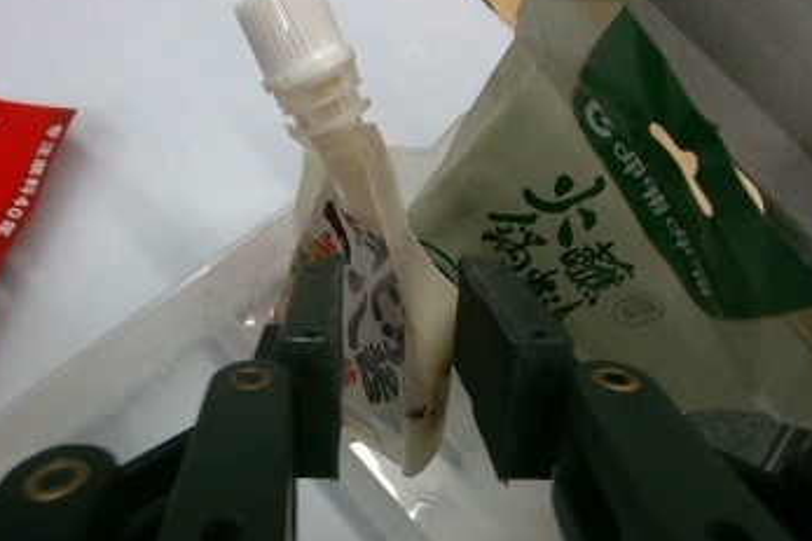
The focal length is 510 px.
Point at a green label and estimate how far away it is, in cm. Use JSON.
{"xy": [745, 277], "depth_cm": 11.0}
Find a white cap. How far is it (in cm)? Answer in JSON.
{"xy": [291, 29], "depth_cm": 8.4}
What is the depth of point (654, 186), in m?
0.135
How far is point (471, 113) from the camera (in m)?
0.184
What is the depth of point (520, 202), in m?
0.177
